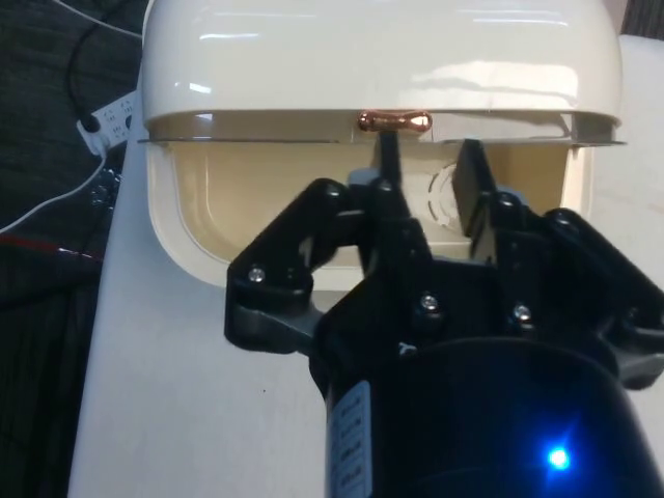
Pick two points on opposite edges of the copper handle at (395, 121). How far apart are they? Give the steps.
Actual span ≈ 4.3 cm
Endpoints: (358, 121), (432, 122)
Span in the image = √((432 - 358)² + (122 - 121)²) = 74 px
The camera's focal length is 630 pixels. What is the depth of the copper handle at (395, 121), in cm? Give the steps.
Distance from the camera = focal length × actual span / span in the image = 630 × 4.3 / 74 = 36.6 cm
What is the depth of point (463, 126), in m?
0.376
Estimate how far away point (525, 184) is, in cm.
57.1
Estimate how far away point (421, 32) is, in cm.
37.9
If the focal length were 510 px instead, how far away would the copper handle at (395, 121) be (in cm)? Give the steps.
Distance from the camera = focal length × actual span / span in the image = 510 × 4.3 / 74 = 29.6 cm
